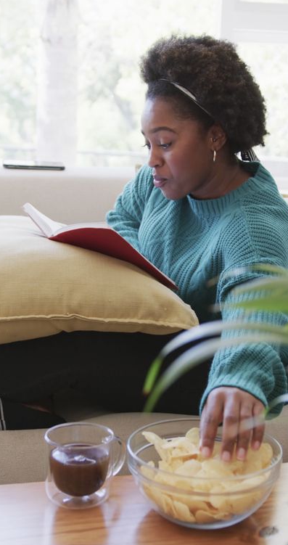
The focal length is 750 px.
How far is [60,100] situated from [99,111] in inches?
8.8

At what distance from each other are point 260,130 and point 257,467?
0.99 meters

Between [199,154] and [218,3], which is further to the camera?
[218,3]

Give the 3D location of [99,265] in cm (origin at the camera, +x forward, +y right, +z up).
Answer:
(143, -9, 1)

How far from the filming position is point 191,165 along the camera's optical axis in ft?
5.34

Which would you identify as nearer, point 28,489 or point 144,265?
point 28,489

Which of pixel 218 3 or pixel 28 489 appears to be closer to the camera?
pixel 28 489

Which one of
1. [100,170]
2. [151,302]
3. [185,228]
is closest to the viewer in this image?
[151,302]

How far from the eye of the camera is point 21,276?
1.39 metres

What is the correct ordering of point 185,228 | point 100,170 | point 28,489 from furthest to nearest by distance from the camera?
point 100,170 → point 185,228 → point 28,489

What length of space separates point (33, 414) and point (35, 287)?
25 cm

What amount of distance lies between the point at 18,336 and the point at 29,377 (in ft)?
0.29

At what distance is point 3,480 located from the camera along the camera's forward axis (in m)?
1.35

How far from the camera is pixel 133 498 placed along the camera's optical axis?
994mm

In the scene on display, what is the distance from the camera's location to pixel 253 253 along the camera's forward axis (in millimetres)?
1430

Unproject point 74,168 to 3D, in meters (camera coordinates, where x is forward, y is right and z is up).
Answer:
(2.82, -0.26, 0.39)

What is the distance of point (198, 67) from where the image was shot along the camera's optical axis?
1.64 m

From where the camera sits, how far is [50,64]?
2884mm

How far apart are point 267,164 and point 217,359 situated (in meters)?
2.08

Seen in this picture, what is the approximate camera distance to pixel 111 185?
216cm

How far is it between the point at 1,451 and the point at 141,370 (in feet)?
1.02

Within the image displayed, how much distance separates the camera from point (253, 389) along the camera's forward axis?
41.2 inches

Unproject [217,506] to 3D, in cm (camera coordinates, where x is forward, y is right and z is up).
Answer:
(86, 9, -27)
